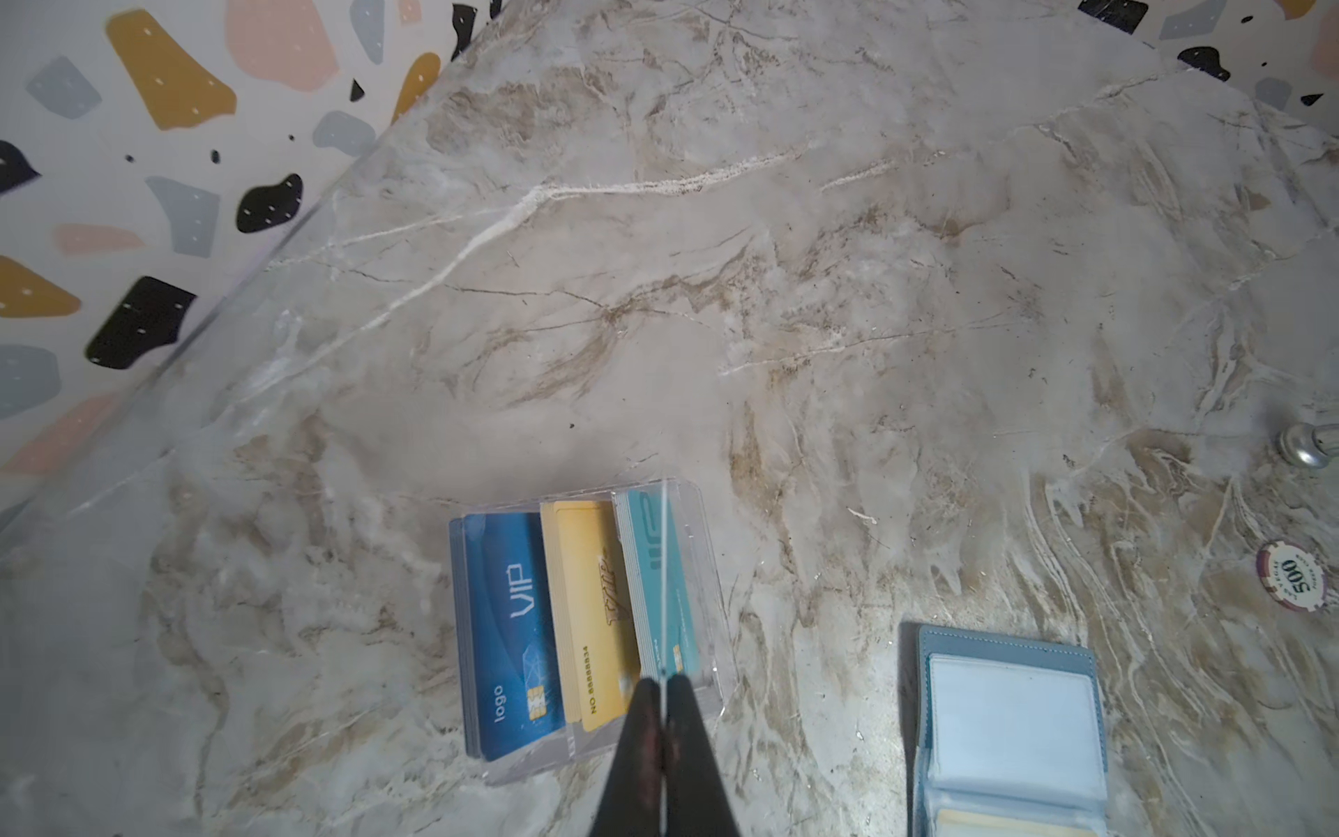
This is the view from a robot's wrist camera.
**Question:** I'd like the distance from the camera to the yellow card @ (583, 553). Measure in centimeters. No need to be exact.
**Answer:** Approximately 21 cm.

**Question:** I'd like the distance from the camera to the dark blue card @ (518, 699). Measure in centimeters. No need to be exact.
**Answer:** Approximately 19 cm.

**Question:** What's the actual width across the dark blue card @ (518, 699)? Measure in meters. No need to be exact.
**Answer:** Approximately 0.03 m.

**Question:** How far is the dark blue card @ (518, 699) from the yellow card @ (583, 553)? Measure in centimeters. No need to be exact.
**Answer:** Approximately 6 cm.

